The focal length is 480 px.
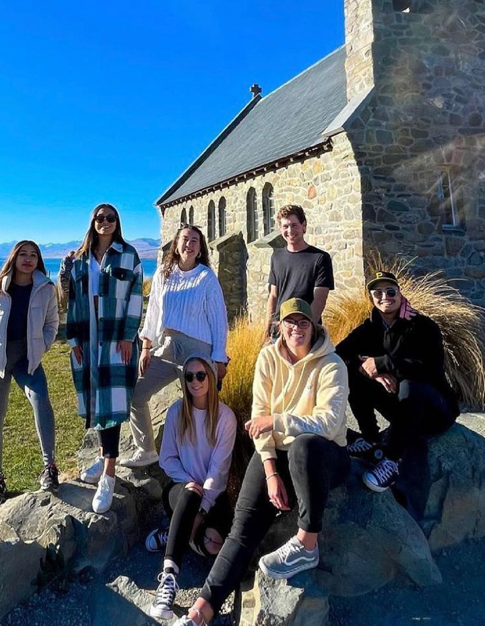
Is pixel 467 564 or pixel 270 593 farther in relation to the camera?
pixel 467 564

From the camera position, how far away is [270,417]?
9.79ft

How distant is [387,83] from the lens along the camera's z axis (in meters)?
9.13

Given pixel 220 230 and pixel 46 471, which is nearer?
pixel 46 471

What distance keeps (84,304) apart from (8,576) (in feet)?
6.02

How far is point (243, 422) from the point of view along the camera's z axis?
4.11 metres

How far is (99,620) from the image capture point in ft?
9.13

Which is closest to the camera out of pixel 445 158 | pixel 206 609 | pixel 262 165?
pixel 206 609

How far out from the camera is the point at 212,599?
2569 mm

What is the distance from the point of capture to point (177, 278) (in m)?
3.74

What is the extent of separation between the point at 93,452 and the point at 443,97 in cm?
922

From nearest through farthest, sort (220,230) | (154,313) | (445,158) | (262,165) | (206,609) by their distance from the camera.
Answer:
(206,609) < (154,313) < (445,158) < (262,165) < (220,230)

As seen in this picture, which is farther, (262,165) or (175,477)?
(262,165)

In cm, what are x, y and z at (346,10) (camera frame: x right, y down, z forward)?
(205, -595, 969)

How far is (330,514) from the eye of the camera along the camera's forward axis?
3216mm

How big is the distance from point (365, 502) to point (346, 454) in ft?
1.68

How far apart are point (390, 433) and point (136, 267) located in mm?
2228

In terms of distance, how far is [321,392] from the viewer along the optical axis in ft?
9.83

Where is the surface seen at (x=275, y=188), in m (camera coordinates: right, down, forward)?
(0.82, -3.13, 12.17)

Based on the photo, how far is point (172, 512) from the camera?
10.3 ft

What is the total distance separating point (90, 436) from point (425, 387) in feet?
9.47

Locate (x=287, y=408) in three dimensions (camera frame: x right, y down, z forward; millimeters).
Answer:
(289, 621, 3095)

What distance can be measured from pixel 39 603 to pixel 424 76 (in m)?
10.2
